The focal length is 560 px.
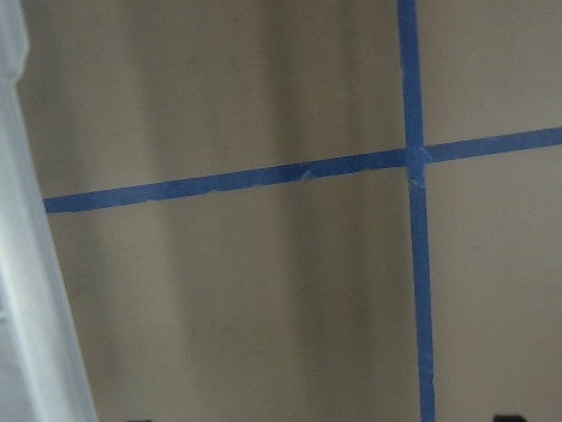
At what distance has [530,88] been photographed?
1.009 ft

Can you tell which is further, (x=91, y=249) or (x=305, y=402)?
(x=305, y=402)

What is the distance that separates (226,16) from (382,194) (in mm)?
128

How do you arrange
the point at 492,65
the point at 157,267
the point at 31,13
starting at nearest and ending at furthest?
the point at 31,13, the point at 492,65, the point at 157,267

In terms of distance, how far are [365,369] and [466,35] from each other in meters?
0.206

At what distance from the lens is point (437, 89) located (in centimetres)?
30.5

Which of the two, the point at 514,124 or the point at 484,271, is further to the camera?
the point at 484,271

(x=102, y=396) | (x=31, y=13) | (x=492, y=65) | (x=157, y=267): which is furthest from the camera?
(x=102, y=396)

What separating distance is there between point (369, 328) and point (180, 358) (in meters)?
0.119

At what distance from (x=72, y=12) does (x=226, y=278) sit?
164 millimetres

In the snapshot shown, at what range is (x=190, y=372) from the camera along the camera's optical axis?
0.348m

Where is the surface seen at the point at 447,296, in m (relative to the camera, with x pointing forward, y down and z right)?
(0.342, 0.052, 0.102)

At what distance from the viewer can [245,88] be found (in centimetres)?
29.9

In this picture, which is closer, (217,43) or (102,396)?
(217,43)

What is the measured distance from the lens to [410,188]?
32.1cm

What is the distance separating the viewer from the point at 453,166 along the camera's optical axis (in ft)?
1.044

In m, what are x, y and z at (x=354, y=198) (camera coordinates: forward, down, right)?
(0.320, -0.007, 0.042)

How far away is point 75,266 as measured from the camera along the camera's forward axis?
32.3 centimetres

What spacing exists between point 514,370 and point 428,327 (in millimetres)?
69

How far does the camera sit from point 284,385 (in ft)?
1.163

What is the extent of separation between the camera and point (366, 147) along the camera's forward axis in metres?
0.312

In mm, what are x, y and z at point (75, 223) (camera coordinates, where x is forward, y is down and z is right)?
(315, 7, -116)

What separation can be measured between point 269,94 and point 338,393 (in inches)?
7.66
